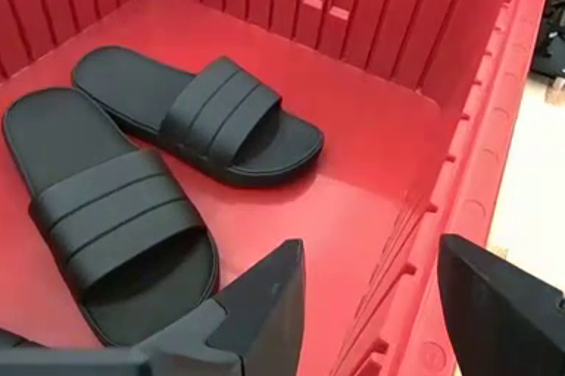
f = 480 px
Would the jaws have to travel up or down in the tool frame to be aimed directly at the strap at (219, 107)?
You'd move down.

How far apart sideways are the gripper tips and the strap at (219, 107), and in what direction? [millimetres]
Best guess: 106 millimetres left.

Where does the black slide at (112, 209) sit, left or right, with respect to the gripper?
Should be left.

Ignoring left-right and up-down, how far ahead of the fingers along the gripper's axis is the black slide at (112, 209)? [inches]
Around 7.7 inches to go.

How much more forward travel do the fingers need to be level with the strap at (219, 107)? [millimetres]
301 millimetres in the pointing direction.

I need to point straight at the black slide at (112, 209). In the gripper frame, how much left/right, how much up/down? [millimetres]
It's 159 millimetres left and 74 millimetres down.

